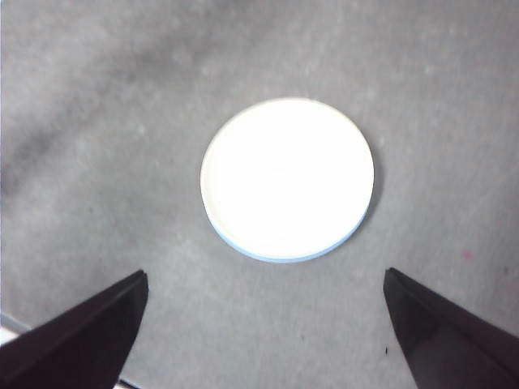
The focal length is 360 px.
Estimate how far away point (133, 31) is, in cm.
63.8
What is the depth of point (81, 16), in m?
0.680
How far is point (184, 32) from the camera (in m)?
0.618
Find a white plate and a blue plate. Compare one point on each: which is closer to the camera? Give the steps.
White plate: at (288, 177), depth: about 46.3 cm
Blue plate: at (268, 255), depth: about 40.7 cm
Depths: 40.7 < 46.3
Closer to the camera: blue plate
